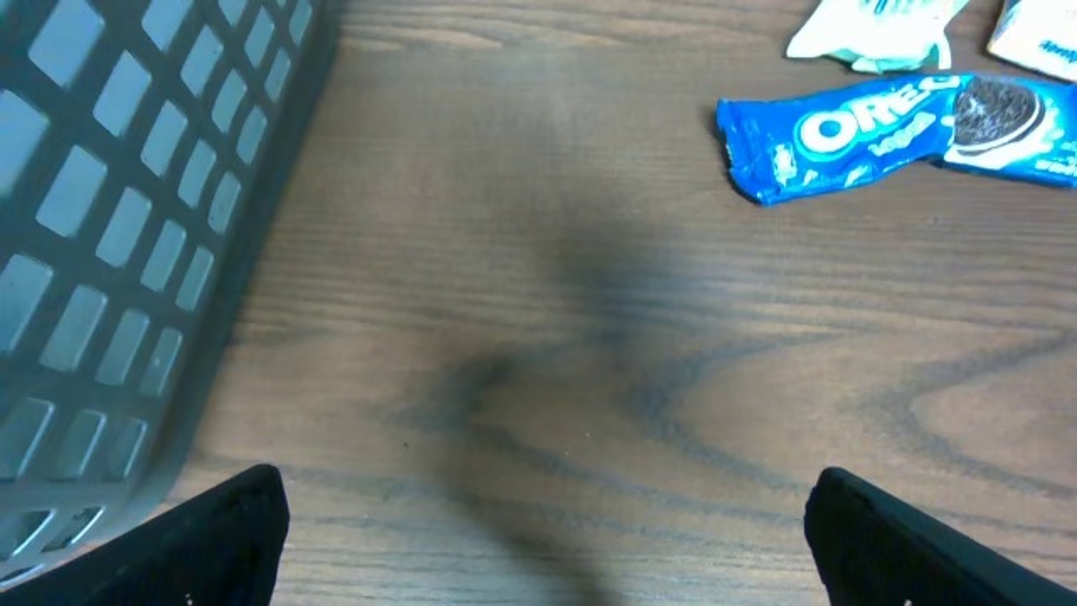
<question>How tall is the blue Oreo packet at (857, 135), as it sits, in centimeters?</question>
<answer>3.4</answer>
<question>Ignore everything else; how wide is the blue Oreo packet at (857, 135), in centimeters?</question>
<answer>4.9</answer>
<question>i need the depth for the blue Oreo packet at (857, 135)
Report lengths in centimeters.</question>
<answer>26.4</answer>
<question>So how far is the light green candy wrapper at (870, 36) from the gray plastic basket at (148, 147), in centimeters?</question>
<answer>33.9</answer>
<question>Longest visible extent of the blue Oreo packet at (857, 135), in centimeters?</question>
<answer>10.4</answer>
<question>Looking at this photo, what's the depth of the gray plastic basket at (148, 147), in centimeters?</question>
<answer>18.7</answer>
